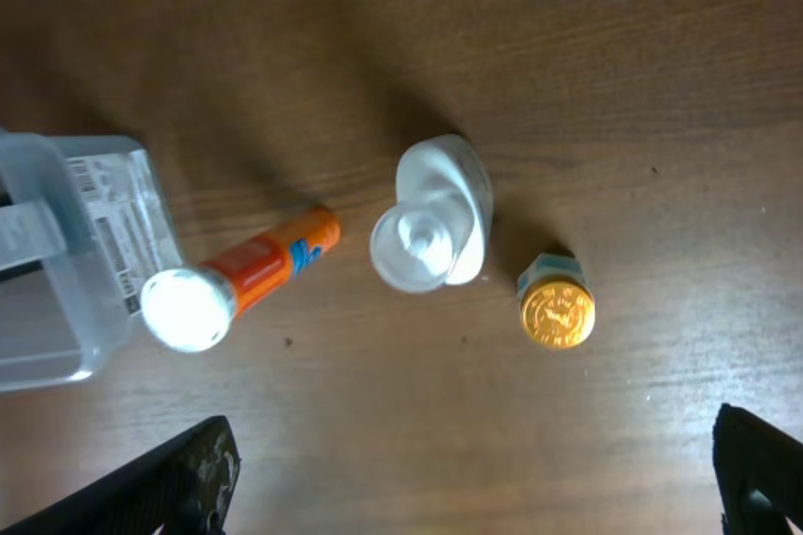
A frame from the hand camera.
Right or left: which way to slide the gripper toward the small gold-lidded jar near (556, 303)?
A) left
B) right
B
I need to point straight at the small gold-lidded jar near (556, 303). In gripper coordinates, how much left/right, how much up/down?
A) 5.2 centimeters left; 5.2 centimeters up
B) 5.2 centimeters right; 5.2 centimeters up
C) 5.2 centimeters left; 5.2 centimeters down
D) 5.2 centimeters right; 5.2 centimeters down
D
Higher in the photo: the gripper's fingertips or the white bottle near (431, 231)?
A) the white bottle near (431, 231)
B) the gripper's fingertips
A
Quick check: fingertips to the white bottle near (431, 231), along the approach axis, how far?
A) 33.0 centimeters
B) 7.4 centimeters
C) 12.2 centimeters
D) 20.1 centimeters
B
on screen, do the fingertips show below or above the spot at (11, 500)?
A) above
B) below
A
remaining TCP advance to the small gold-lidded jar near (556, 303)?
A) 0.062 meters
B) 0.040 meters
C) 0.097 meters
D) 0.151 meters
D
